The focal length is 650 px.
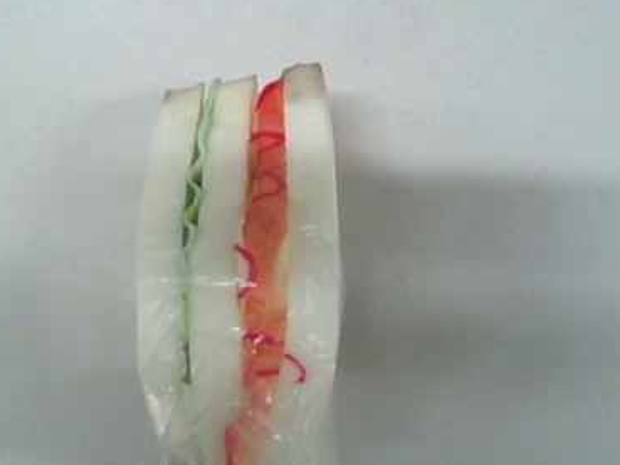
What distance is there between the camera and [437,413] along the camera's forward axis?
258 mm

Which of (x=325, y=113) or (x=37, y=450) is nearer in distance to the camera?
(x=325, y=113)

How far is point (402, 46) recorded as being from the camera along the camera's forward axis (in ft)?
0.730

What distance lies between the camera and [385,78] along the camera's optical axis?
22.5 centimetres

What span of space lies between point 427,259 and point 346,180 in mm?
42

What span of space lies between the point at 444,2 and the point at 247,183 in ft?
0.361

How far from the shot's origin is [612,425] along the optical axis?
26.2cm

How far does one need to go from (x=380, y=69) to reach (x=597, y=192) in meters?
0.090

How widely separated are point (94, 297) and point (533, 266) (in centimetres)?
16.4

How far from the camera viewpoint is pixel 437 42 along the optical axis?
22.3 centimetres

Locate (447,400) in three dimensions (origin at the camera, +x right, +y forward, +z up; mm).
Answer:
(54, 256, -67)

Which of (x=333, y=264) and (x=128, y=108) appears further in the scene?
(x=128, y=108)

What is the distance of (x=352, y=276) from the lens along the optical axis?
24.2 cm

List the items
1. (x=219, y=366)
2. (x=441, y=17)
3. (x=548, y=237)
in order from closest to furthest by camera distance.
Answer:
1. (x=219, y=366)
2. (x=441, y=17)
3. (x=548, y=237)

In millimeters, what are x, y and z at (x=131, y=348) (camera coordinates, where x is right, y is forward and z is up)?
(-68, 246, -45)

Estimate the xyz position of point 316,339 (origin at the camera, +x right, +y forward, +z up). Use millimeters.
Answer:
(1, 139, -23)

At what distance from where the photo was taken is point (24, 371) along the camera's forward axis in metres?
0.247

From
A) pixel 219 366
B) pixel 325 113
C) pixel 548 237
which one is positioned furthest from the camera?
pixel 548 237

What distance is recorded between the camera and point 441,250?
0.790 feet

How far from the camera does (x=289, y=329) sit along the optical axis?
0.138 meters

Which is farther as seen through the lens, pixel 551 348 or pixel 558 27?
pixel 551 348

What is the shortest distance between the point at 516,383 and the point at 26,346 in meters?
0.191

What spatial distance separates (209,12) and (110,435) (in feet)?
0.543
